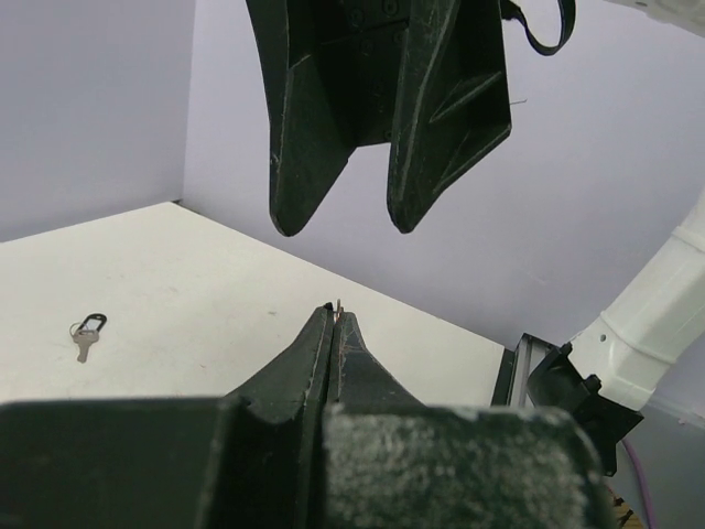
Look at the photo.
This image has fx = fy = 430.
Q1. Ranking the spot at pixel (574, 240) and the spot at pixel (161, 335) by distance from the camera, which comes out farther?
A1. The spot at pixel (574, 240).

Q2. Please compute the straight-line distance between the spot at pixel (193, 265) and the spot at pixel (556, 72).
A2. 60.1 cm.

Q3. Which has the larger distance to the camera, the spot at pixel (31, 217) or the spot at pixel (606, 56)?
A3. The spot at pixel (31, 217).

